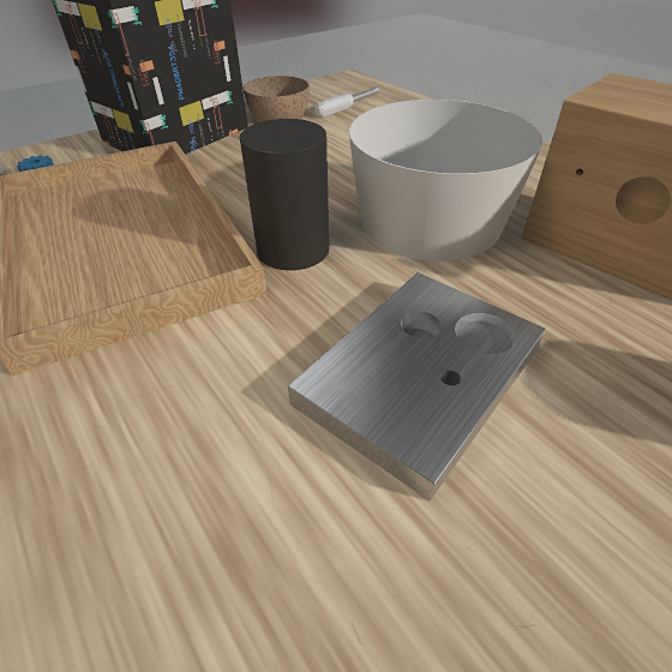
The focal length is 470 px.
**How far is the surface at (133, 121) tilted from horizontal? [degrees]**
90

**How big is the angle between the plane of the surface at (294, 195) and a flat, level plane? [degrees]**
90

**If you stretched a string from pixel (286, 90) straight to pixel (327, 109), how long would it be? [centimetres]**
6.8

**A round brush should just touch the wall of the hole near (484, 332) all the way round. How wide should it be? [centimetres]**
3.5

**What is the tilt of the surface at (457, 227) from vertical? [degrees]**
9

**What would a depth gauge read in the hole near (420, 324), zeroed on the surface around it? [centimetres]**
1.5

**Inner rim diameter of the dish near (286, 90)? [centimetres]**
7.5

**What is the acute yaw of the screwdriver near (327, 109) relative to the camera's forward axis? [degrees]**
46

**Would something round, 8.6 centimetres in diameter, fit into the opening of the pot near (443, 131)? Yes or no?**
yes

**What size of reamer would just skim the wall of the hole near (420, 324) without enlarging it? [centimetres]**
2.4

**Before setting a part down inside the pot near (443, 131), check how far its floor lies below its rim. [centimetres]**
7.2

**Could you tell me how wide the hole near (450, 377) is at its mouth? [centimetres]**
1.1

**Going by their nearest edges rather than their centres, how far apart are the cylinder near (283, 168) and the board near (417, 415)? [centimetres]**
7.4

